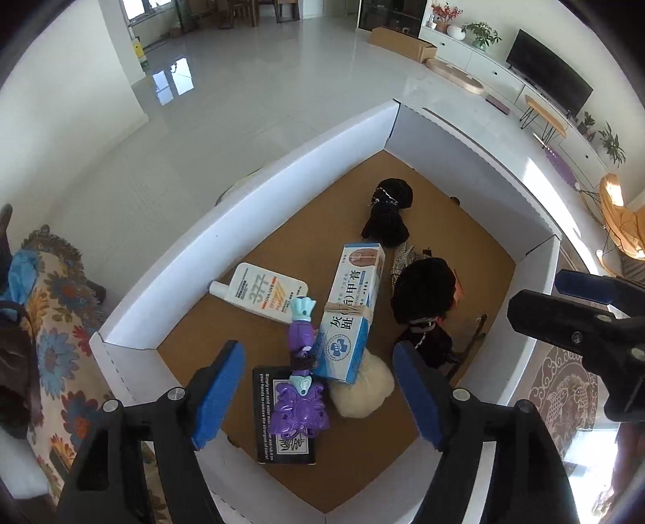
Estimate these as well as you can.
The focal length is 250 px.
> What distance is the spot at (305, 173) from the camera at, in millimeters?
roughly 254 mm
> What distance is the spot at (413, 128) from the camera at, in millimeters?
roughly 294 mm
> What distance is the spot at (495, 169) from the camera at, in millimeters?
roughly 239 mm
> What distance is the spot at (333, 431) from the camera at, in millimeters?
roughly 233 mm
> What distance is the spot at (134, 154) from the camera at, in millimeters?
roughly 1054 mm
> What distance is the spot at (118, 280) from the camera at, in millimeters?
roughly 813 mm
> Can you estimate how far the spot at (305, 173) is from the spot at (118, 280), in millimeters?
roughly 1004 mm
